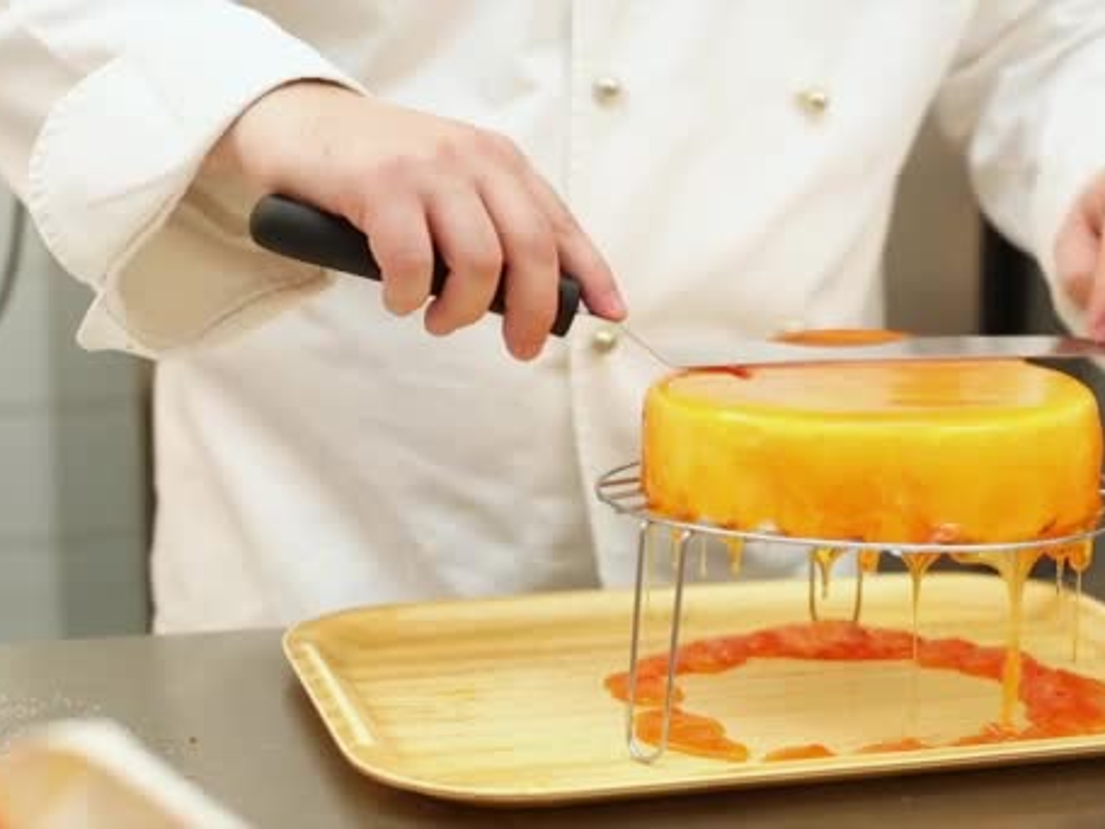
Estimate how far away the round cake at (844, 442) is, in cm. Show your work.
Opposite edges: (641, 451), (1104, 451)
True size: about 17.1 cm
Apparent size = 1104 - 641 = 463 px
Focal length: about 3610 px
Depth = focal length * true size / apparent size = 3610 * 17.1 / 463 = 133.3 cm
